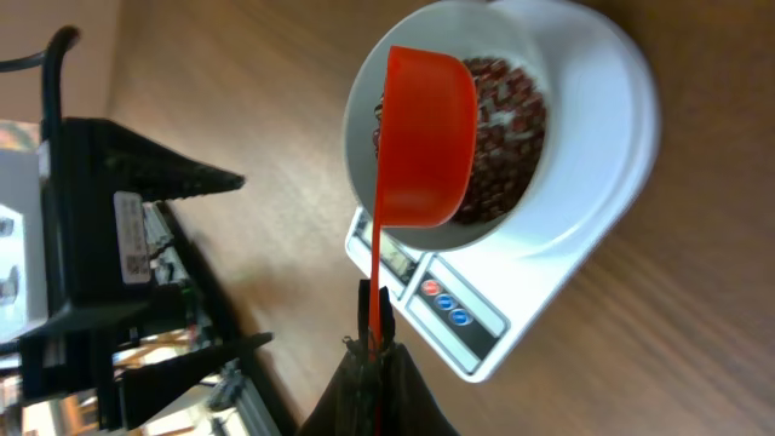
<question>In this image, is the white bowl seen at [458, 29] less than 30 centimeters from the tips of the fingers? Return a boolean.</question>
<answer>true</answer>
